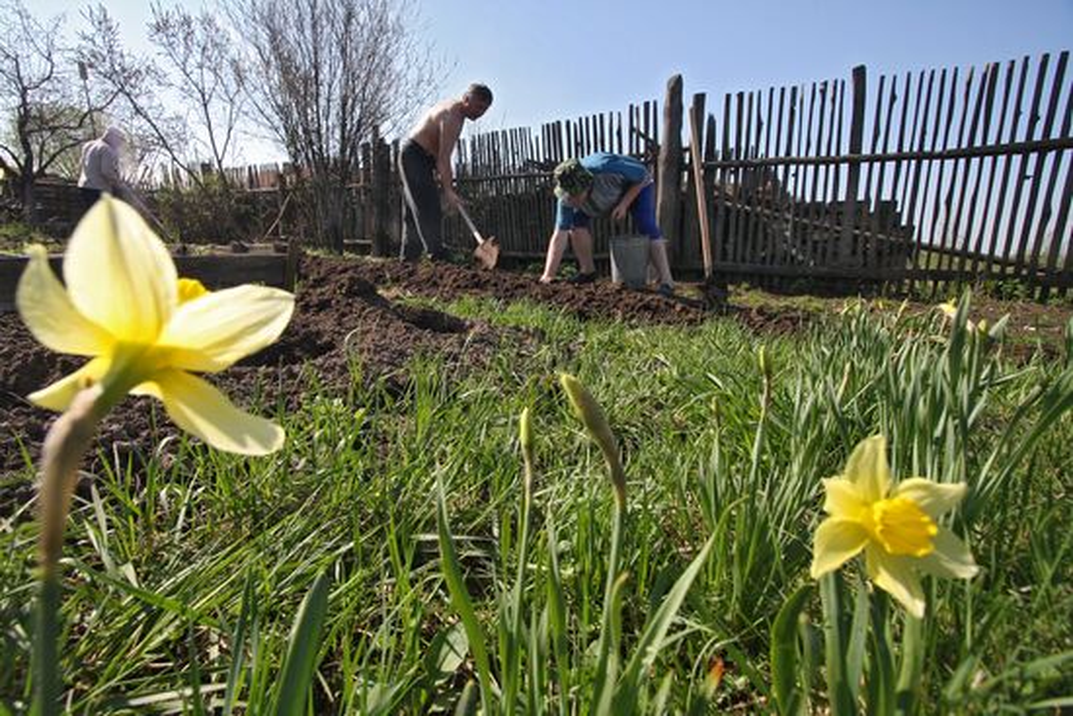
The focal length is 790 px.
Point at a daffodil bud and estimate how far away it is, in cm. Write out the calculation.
Position in the image: (597, 430)
Edge pixels: (564, 373), (625, 504)
Apparent span = sqrt((625 - 564)^2 + (504 - 373)^2) = 145 px
Physical span: about 4.6 cm
Depth = focal length * physical span / apparent span = 790 * 4.6 / 145 = 25.1 cm
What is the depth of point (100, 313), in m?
0.228
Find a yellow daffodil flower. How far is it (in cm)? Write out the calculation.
Position in the image: (149, 326)
Edge pixels: (30, 252), (281, 430)
Apparent span = sqrt((281 - 30)^2 + (430 - 252)^2) = 308 px
Physical span: about 9.0 cm
Depth = focal length * physical span / apparent span = 790 * 9.0 / 308 = 23.1 cm
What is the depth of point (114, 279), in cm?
22.8
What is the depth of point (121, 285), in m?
0.228
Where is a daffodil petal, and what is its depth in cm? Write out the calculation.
Position in the image: (211, 414)
Edge pixels: (149, 381), (276, 449)
Apparent span = sqrt((276 - 149)^2 + (449 - 381)^2) = 144 px
Physical span: about 4.3 cm
Depth = focal length * physical span / apparent span = 790 * 4.3 / 144 = 23.6 cm
